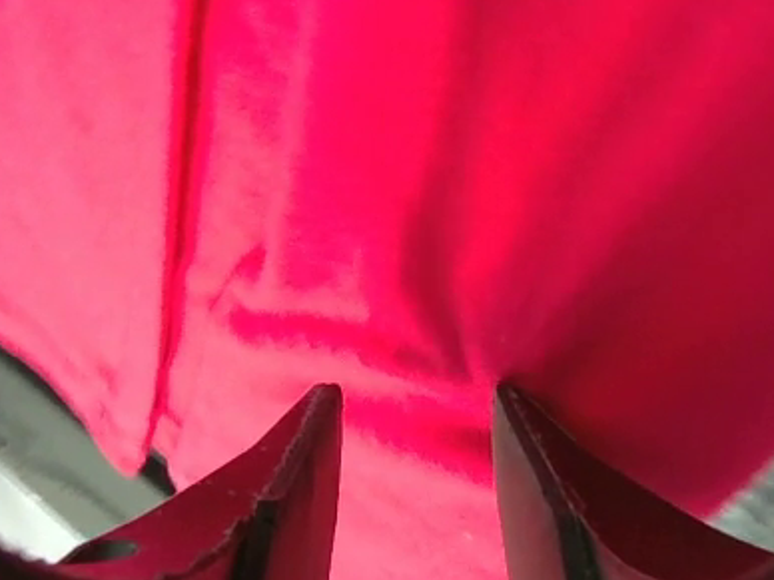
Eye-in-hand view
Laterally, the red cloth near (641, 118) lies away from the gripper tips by 3.0 cm to the right.
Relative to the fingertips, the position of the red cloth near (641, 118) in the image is higher.
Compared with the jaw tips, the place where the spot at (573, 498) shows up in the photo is lower.
